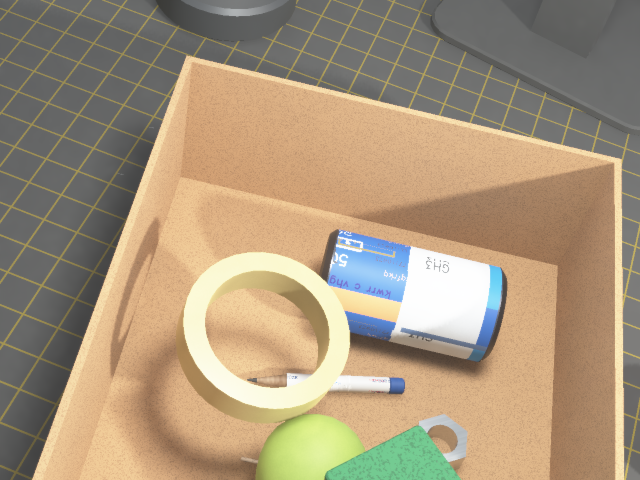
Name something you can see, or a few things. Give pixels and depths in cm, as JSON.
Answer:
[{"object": "can", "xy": [416, 295], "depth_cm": 72.7}]

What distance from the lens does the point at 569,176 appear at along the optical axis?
0.768 meters

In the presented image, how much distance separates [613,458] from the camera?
613mm

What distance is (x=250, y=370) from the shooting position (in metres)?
0.742

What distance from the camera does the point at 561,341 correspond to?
2.558 feet

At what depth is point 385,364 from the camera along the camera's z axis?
763 millimetres

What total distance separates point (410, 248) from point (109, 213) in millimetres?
221

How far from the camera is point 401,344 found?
77.5 cm

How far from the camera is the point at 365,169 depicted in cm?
79.6

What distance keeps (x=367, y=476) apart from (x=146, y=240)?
0.223 metres

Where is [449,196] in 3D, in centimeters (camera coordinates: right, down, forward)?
(9.3, -3.1, 80.3)

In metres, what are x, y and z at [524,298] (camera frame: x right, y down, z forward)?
(0.149, 0.043, 0.818)

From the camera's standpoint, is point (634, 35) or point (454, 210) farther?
point (634, 35)

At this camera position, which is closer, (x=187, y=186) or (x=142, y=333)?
(x=142, y=333)

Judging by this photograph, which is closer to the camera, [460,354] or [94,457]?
[94,457]

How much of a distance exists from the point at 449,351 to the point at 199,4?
0.363 m

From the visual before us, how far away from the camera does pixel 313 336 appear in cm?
76.7

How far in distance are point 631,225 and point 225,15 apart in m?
0.367
